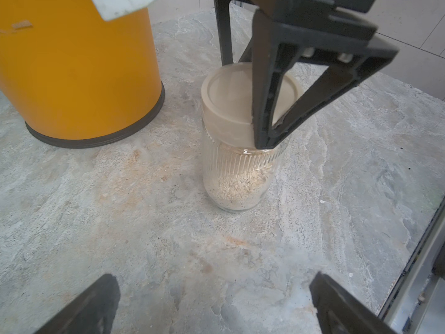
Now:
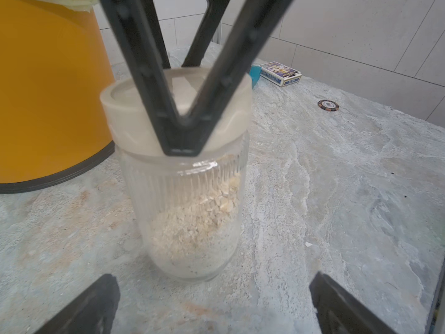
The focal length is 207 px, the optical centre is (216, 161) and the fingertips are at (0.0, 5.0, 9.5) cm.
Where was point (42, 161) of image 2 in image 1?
[103, 122]
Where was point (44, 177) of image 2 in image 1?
[101, 137]
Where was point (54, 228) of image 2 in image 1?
[117, 177]
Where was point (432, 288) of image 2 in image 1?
[417, 238]
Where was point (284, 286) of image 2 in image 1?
[302, 230]
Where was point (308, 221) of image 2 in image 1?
[323, 184]
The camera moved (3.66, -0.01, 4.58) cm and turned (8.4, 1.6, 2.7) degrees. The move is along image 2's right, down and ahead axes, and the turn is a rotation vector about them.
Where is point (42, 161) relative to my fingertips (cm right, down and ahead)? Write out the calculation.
Match in image 1: (103, 122)
Lens distortion: small
With the camera's turn undone = (103, 122) rotated by (-8.4, -1.6, -2.7) degrees = (96, 158)
Disparity in x = 96 - 42 = 54 px
Pixels from centre = 96 - 216 = -120 px
Depth = (focal length · move right - pixels from centre · move ahead) / disparity = (207 · 3.66 - (-120) · 4.58) / 54 = (757.62 - (-549.6)) / 54 = 1307.22 / 54 = 24.2 cm
Right of the camera ≈ -20.3 cm
Down from the camera ≈ -0.2 cm
From the fingertips = (right, down, depth) - fingertips = (-20.3, -0.2, 24.2) - (0.0, 5.0, 9.5) = (-20.3, -5.2, 14.7) cm
Would the fingertips close on that exact spot? no
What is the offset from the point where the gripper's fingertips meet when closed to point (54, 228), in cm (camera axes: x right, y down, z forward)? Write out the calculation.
Match in image 1: (117, 177)
Lens distortion: small
With the camera's turn undone = (117, 177) rotated by (-8.4, -1.6, -2.7) degrees = (109, 214)
Disparity in x = 109 - 54 = 55 px
Pixels from centre = 109 - 216 = -107 px
Depth = (focal length · move right - pixels from centre · move ahead) / disparity = (207 · 3.66 - (-107) · 4.58) / 55 = (757.62 - (-490.06)) / 55 = 1247.68 / 55 = 22.7 cm
Right of the camera ≈ -17.8 cm
Down from the camera ≈ 6.7 cm
From the fingertips = (right, down, depth) - fingertips = (-17.8, 6.7, 22.7) - (0.0, 5.0, 9.5) = (-17.8, 1.7, 13.2) cm
Would the fingertips close on that exact spot? no
